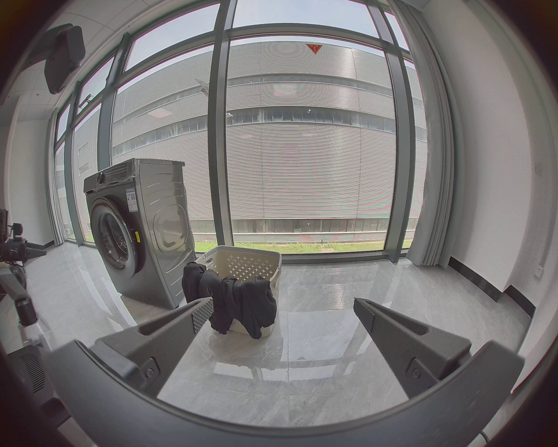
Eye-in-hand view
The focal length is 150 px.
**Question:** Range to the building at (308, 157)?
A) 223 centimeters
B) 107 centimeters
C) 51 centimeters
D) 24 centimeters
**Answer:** B

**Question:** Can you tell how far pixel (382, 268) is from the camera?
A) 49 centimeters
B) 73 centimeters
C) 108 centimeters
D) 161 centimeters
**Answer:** C

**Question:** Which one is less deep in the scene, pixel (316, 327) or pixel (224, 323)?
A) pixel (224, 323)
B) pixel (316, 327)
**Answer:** A

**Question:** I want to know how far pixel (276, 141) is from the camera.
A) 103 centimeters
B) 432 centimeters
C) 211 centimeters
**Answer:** A

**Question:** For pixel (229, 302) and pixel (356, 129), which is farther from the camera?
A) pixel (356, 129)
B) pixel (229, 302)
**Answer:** A

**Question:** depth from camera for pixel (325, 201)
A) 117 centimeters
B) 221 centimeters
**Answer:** A

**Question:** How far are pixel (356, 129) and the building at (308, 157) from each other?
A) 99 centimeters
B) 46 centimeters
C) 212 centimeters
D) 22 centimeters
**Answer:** B

